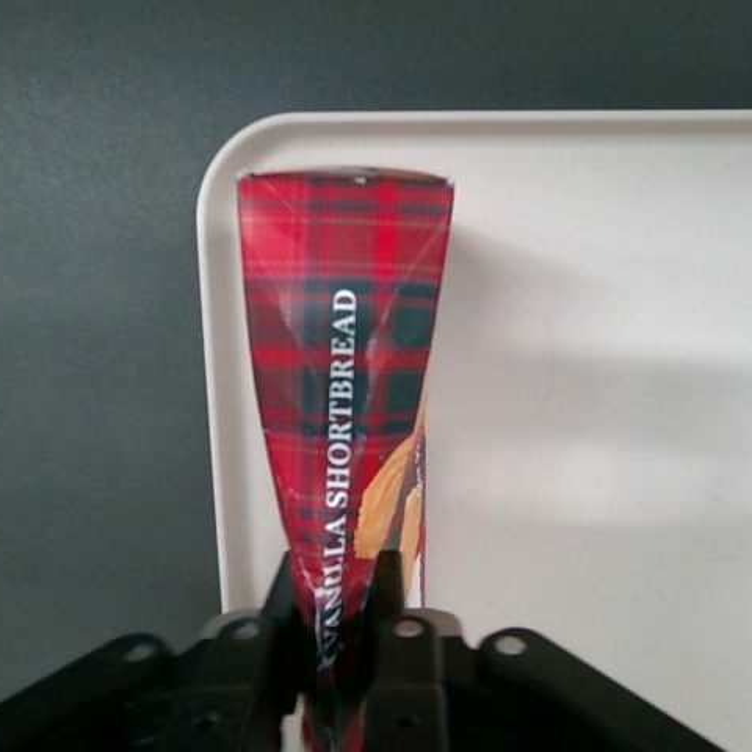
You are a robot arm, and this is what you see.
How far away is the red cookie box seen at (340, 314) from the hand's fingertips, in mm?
Approximately 84mm.
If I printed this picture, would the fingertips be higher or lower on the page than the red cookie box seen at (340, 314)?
Lower.
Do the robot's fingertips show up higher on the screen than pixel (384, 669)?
Yes.
